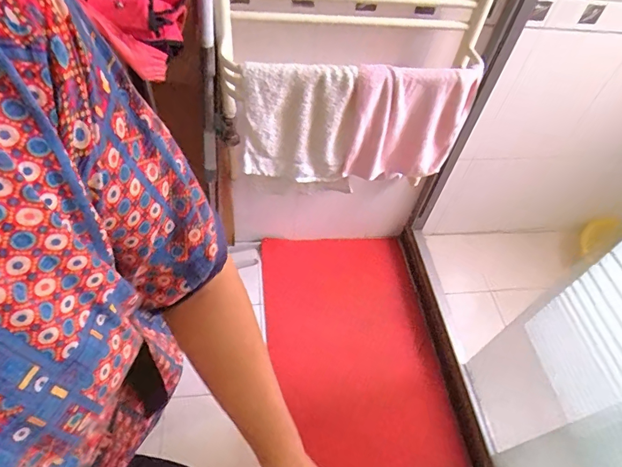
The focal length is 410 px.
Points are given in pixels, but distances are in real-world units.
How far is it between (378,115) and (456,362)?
0.858 meters

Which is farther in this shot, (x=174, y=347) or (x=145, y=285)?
(x=174, y=347)

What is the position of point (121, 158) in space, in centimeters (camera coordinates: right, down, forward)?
(-11.3, -4.5, 24.2)

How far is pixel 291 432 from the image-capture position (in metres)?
0.412

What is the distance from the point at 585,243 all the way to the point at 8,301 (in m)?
1.746

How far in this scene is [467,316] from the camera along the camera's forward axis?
5.193 feet

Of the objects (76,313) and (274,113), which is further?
(274,113)

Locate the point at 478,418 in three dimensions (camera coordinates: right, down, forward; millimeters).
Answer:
(506, 560, 1229)

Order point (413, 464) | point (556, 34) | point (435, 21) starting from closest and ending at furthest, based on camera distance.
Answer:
point (435, 21)
point (556, 34)
point (413, 464)

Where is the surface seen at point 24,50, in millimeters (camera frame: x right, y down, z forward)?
(-126, -80, 179)

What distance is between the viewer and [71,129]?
205 mm

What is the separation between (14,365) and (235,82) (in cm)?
80.8

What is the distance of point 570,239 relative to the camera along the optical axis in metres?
1.564

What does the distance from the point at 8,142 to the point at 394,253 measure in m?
1.447

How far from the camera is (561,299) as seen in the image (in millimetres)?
888

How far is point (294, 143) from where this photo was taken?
103.3 centimetres

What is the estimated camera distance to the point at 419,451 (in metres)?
1.220

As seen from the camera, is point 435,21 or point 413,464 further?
point 413,464

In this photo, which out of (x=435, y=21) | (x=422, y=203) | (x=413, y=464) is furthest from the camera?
(x=422, y=203)

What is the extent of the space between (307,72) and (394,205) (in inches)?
33.15

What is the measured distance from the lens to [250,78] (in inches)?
34.49

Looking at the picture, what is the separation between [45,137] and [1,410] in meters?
0.141

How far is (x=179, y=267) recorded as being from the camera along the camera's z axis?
0.320 metres
